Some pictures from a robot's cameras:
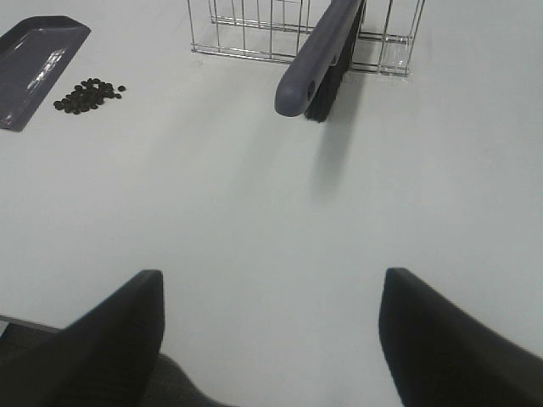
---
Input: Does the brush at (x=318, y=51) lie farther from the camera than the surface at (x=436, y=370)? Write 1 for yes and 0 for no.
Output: 1
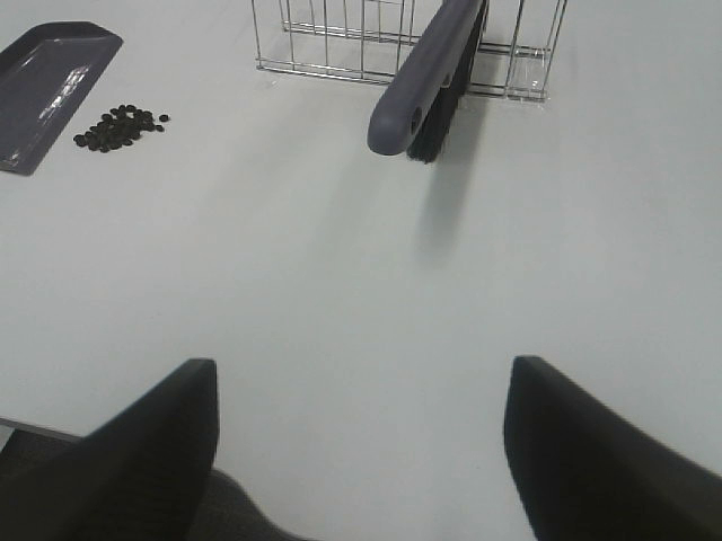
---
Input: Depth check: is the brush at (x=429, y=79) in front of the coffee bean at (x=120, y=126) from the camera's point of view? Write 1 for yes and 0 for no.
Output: 1
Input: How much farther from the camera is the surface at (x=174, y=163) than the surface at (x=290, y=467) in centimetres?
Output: 16.8 cm
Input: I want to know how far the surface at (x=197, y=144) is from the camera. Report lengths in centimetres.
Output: 52.0 cm
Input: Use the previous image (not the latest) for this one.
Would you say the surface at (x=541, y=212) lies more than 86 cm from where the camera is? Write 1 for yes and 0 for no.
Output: 0
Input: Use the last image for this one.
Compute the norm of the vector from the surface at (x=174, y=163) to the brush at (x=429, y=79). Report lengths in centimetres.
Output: 25.7 cm
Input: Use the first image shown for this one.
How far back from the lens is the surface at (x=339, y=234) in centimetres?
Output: 40.4 cm
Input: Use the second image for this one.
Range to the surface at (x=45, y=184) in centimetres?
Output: 48.7 cm
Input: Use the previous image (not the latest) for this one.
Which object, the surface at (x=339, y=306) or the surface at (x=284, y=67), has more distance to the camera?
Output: The surface at (x=284, y=67)
